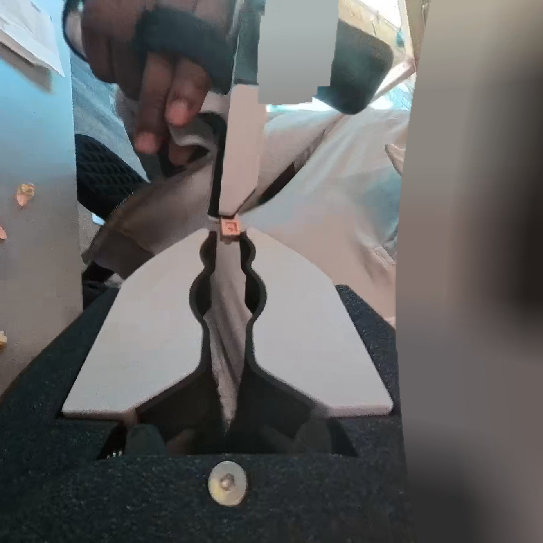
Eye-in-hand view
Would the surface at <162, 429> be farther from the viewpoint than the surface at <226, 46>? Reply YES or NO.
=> NO
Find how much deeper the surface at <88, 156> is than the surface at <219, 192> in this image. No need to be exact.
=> 20 centimeters
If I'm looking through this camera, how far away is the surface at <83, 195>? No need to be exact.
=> 32 centimeters
